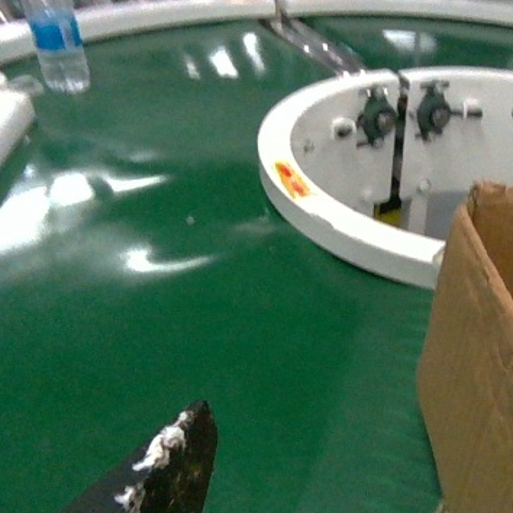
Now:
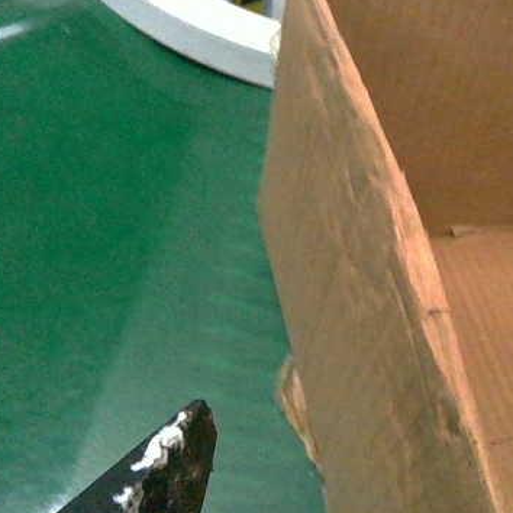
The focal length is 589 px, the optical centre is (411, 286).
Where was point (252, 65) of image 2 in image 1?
[405, 269]
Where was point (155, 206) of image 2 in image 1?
[332, 379]
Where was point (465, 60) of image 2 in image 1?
out of view
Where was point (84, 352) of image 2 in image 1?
[279, 493]
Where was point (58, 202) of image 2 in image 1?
[263, 376]
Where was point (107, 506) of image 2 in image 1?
on the gripper
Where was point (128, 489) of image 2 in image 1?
on the gripper
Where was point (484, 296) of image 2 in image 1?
out of view
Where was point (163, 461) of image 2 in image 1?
on the gripper
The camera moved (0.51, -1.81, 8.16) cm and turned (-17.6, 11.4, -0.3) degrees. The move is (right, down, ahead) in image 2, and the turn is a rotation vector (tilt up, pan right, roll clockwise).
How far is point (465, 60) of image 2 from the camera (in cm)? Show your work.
Same point in image 1: out of view, so can't triangulate
Depth by eye ~ 28.6 cm
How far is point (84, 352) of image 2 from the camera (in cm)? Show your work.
Same point in image 1: (279, 493)
Lens distortion: small
With the camera's turn undone = (279, 493) rotated by (17.6, -11.4, 0.3) degrees = (159, 310)
Shift in x = 159 - 84 = 75 px
Pixels from centre = 159 - 411 = -252 px
Depth = (focal length * move right - pixels from centre * move ahead) / shift = (589 * 0.51 - (-252) * 8.16) / 75 = (300.39 - (-2056.32)) / 75 = 2356.71 / 75 = 31.4 cm
